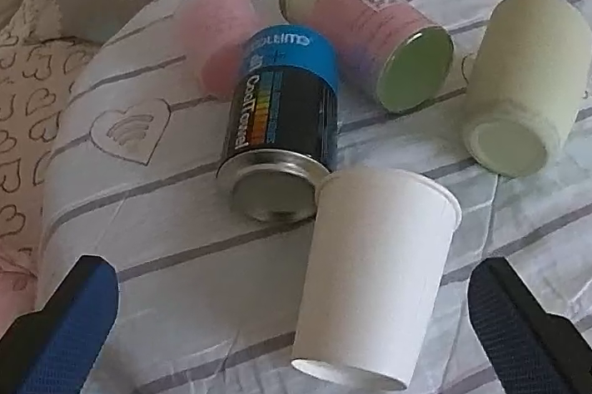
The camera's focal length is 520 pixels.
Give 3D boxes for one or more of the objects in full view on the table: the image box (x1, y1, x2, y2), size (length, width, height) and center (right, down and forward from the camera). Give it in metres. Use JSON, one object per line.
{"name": "white paper cup", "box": [291, 167, 461, 391], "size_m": [0.086, 0.062, 0.064], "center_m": [0.035, 0.044, 0.227]}

